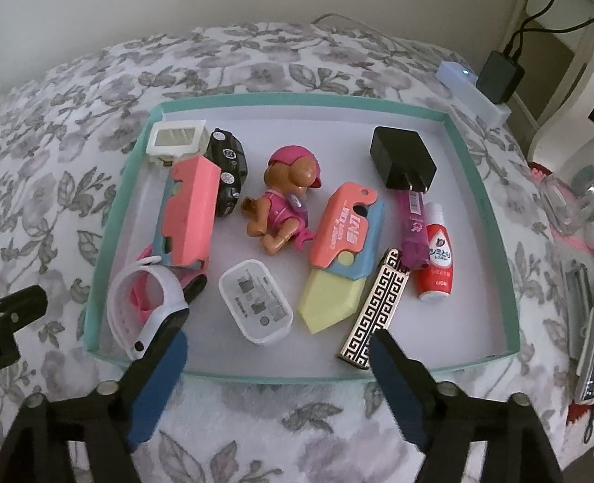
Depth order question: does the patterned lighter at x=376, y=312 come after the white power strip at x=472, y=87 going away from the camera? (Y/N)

N.

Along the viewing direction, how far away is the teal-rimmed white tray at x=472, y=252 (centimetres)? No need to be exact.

Approximately 20 centimetres.

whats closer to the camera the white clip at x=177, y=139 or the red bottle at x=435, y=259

The red bottle.

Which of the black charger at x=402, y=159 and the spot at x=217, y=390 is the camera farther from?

The black charger at x=402, y=159.

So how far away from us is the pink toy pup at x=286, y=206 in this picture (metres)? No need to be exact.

Approximately 0.18 metres.

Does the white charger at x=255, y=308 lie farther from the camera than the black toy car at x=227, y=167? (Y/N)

N.

